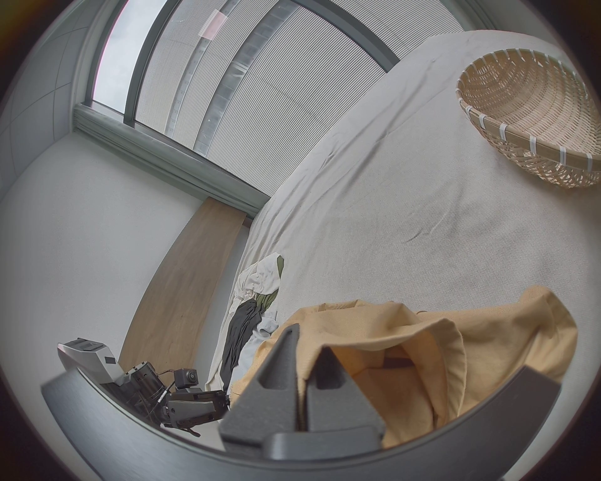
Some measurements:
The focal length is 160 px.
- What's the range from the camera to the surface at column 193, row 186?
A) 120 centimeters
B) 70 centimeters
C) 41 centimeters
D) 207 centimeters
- A
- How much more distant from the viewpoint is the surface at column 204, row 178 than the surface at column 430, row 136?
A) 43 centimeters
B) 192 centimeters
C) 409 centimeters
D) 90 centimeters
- D
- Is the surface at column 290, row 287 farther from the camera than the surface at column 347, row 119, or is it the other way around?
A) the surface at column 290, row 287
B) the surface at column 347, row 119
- B
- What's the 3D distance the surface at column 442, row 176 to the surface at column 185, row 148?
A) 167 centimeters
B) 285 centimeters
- A
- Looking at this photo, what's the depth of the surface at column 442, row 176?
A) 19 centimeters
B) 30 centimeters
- A
